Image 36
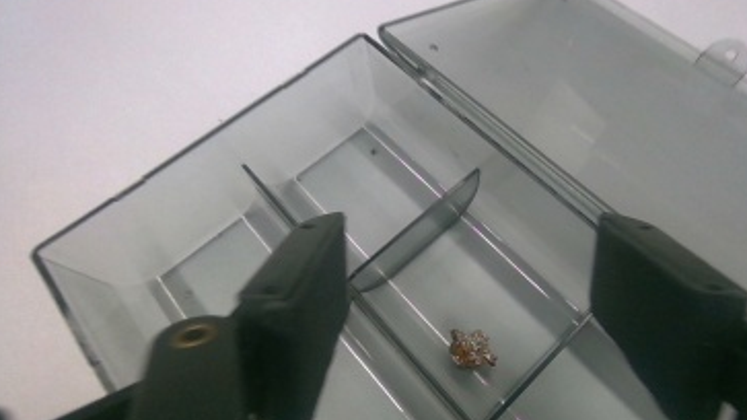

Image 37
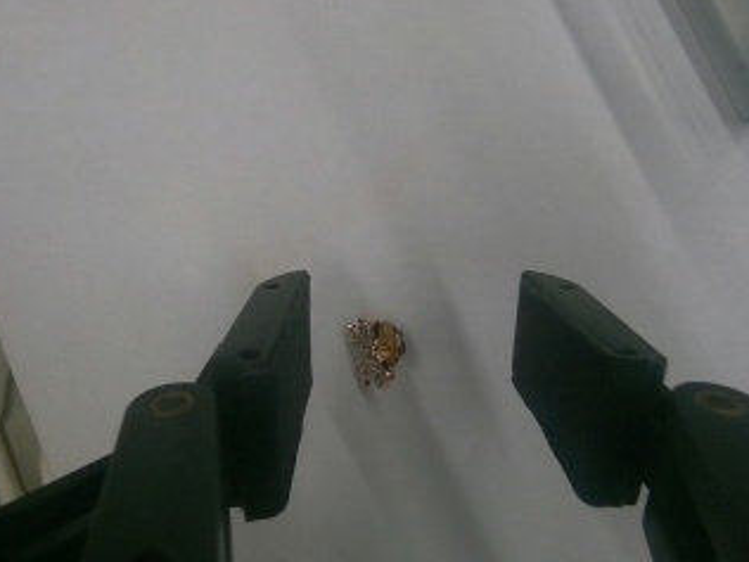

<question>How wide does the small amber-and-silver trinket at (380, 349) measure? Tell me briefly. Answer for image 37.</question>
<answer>The real-world width of the small amber-and-silver trinket at (380, 349) is close to 13 mm.</answer>
